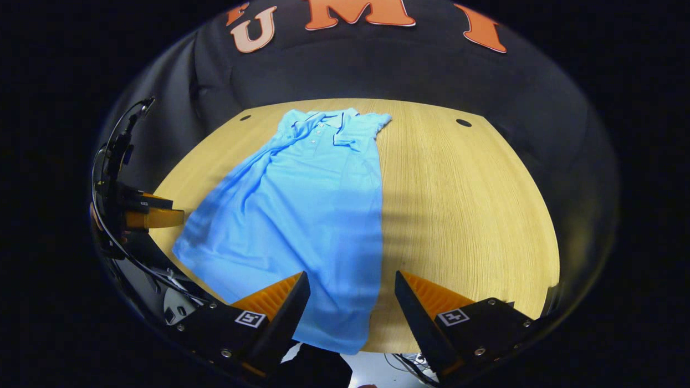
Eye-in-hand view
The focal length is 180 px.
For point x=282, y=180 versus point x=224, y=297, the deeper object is point x=282, y=180.
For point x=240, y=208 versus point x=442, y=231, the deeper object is point x=240, y=208.
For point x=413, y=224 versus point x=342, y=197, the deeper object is point x=342, y=197.
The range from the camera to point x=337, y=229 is 8.6 in.
